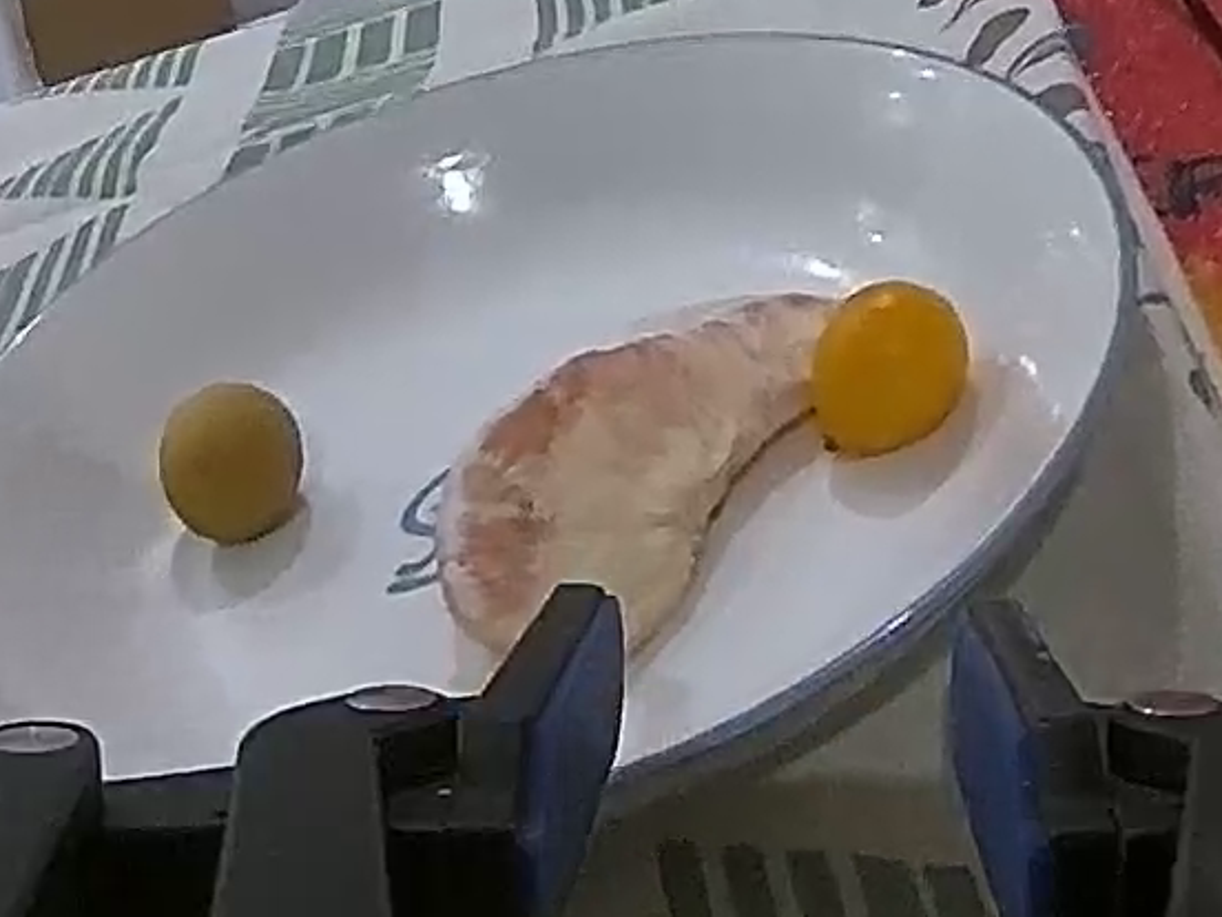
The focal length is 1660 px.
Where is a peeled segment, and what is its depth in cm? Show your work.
Pixel: (601, 475)
Opposite edges: (529, 392), (716, 512)
Span in the image = sqrt((716 - 529)**2 + (512 - 392)**2) = 222 px
Actual span ~ 3.6 cm
Depth = focal length * actual span / span in the image = 1660 * 3.6 / 222 = 26.9 cm
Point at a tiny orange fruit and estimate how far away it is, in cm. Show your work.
Pixel: (897, 355)
Opposite edges: (889, 282), (889, 450)
Span in the image = 450 - 282 = 168 px
Actual span ~ 2.6 cm
Depth = focal length * actual span / span in the image = 1660 * 2.6 / 168 = 25.7 cm
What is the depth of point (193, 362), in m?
0.307
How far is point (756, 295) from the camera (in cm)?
30.1
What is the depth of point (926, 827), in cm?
20.1
